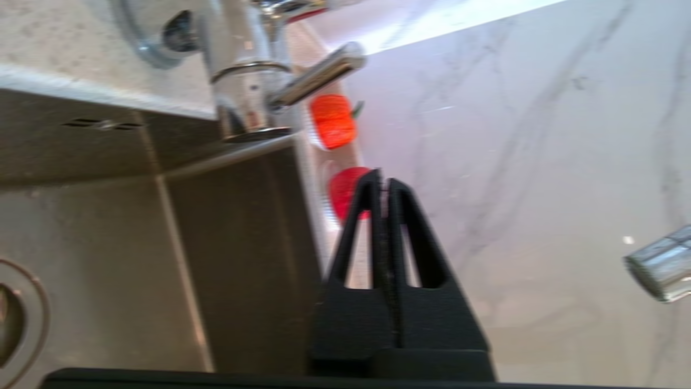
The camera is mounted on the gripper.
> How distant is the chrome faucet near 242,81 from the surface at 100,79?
Roughly 7.1cm.
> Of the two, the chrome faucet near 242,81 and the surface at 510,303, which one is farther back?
The surface at 510,303 is further.
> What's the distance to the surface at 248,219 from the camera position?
Its depth is about 48.1cm.
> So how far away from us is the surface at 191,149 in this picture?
About 38.3cm from the camera.
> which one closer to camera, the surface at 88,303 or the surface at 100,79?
The surface at 100,79 is closer to the camera.
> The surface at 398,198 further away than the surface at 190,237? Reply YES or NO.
NO.
